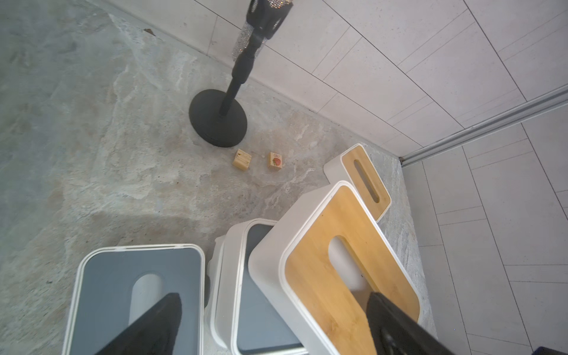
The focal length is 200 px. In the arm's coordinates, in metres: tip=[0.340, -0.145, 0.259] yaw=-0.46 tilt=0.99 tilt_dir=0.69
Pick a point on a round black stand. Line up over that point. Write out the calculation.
Round black stand: pixel (223, 131)
Spot straight below the gripper: (194, 285)
Offset right in the image ≈ 0.021 m
Offset up in the image ≈ 0.247 m
Image right, in the arm's axes = (cos(yaw), sin(yaw)) = (cos(-0.46), sin(-0.46)) = (0.896, -0.444)
Image up, in the arm's axes = (-sin(yaw), cos(yaw)) = (0.444, 0.896)
Move = offset right × image right + offset up × image up = 0.021 × (0.896, -0.444) + 0.247 × (0.444, 0.896) = (0.128, 0.212) m
Target = tip + move = (0.340, -0.145) + (0.128, 0.212) = (0.468, 0.067) m
Distance to move = √(0.128² + 0.212²) = 0.248 m
Lined up already (within 0.02 m)? 0.248 ≥ 0.02, so no
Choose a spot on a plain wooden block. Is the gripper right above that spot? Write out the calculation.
Plain wooden block: pixel (241, 161)
Spot straight below the gripper: (194, 285)
Offset right in the image ≈ 0.061 m
Offset up in the image ≈ 0.197 m
Image right, in the arm's axes = (cos(yaw), sin(yaw)) = (cos(-0.46), sin(-0.46)) = (0.896, -0.444)
Image up, in the arm's axes = (-sin(yaw), cos(yaw)) = (0.444, 0.896)
Move = offset right × image right + offset up × image up = 0.061 × (0.896, -0.444) + 0.197 × (0.444, 0.896) = (0.142, 0.149) m
Target = tip + move = (0.340, -0.145) + (0.142, 0.149) = (0.482, 0.004) m
Distance to move = √(0.142² + 0.149²) = 0.206 m
Lined up (within 0.02 m)? 0.206 ≥ 0.02, so no
